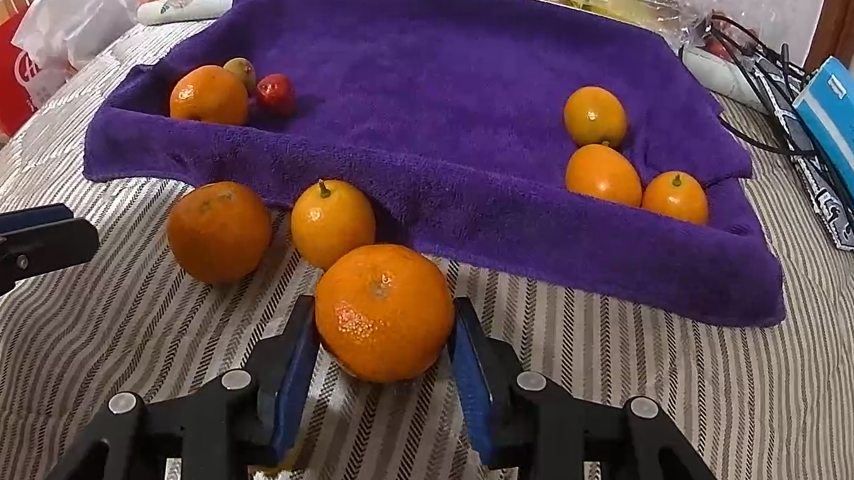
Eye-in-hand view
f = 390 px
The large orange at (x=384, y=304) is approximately 1.5 in in width.
